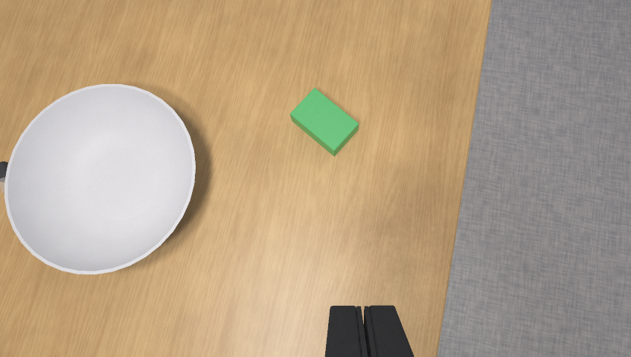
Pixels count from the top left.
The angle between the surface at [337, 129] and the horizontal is 0°.
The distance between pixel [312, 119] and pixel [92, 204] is 24.5 centimeters.
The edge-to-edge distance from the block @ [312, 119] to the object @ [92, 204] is 10.0 centimeters.
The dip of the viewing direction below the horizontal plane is 78°.
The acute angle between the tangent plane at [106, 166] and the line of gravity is 90°.
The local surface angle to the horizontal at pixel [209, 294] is 0°.
